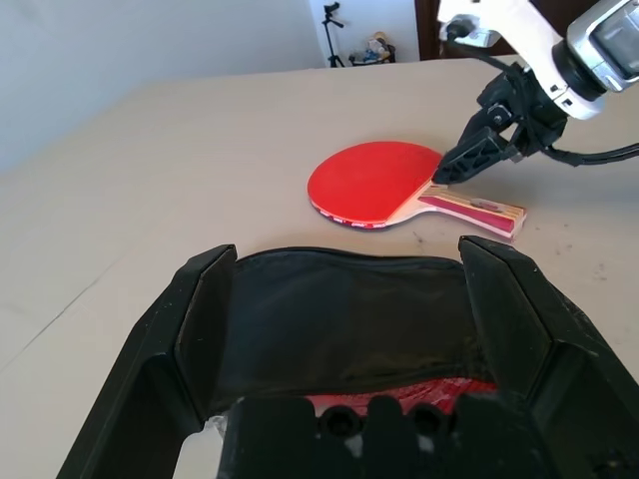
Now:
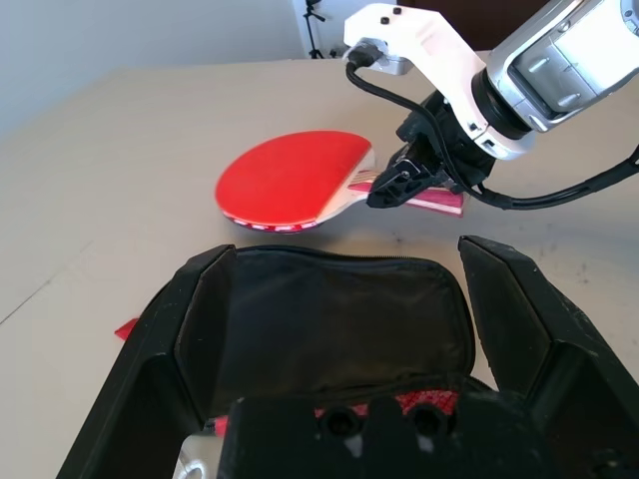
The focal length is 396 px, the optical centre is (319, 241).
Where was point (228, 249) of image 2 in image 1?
on the gripper
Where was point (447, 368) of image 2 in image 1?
[468, 359]
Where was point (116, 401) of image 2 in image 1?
on the gripper
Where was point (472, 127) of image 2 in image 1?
moved
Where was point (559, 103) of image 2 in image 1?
moved
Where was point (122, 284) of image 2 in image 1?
[161, 284]
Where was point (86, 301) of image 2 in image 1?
[129, 300]
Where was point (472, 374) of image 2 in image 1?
hidden
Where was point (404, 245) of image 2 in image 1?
[426, 245]
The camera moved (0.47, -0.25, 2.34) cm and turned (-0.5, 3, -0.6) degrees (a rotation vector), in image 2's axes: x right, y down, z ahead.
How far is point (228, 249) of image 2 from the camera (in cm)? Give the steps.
Same point in image 1: it moves with the camera, so can't triangulate
Estimated depth ~ 12.3 cm
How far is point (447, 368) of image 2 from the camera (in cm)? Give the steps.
Same point in image 1: (468, 359)
Lens distortion: small
Corrected for the turn = (468, 359) rotated by (0.5, -3, 0.6) degrees = (443, 355)
Parallax in y = 355 - 368 = -13 px
Pixels from centre = 355 - 241 = 114 px
Depth = (focal length * move down - pixels from centre * move ahead) / parallax = (396 * (-0.25) - 114 * 2.34) / (-13) = (-99 - 266.76) / (-13) = -365.76 / (-13) = 28.1 cm
